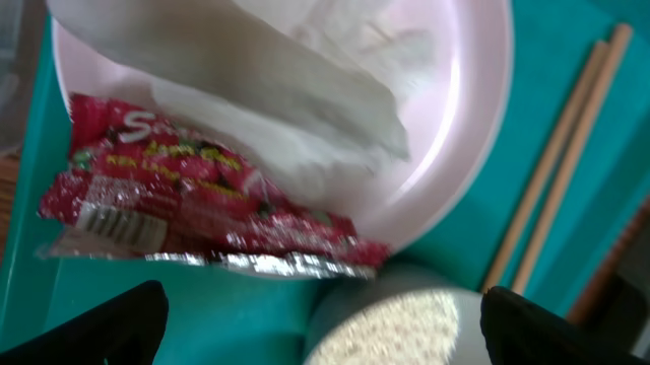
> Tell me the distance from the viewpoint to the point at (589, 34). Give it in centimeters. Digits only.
17.4
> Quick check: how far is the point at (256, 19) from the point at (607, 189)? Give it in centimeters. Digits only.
22.4
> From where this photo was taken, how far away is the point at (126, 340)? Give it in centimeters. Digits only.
7.7
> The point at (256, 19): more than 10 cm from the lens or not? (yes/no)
Yes.
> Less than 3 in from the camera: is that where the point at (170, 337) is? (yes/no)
No.
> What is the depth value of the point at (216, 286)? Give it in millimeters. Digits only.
185
